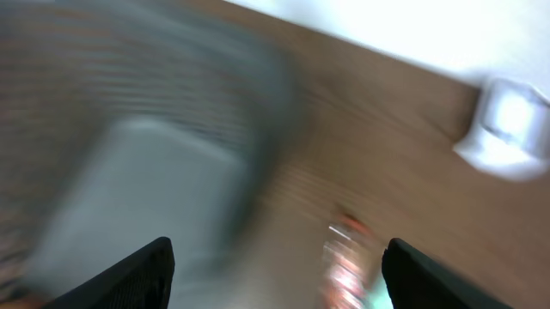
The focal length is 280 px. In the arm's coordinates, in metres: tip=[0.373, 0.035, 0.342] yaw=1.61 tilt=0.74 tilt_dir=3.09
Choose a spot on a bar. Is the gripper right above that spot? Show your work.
Bar: at (349, 257)
Going straight down, the gripper lands at: (257, 238)
Offset right in the picture ≈ 0.145 m
Offset up in the picture ≈ -0.029 m
Picture right, in the arm's axes = (cos(yaw), sin(yaw)) = (cos(1.61), sin(1.61)) = (-0.039, 0.999)
Picture up, in the arm's axes = (-sin(yaw), cos(yaw)) = (-0.999, -0.039)
Move = offset right * picture right + offset up * picture up = 0.145 * (-0.039, 0.999) + (-0.029) * (-0.999, -0.039) = (0.023, 0.146) m
Goal = tip + move = (0.373, 0.035) + (0.023, 0.146) = (0.396, 0.181) m
Length of the move = sqrt(0.023^2 + 0.146^2) = 0.148 m
Lined up (within 0.02 m)? 0.148 >= 0.02, so no
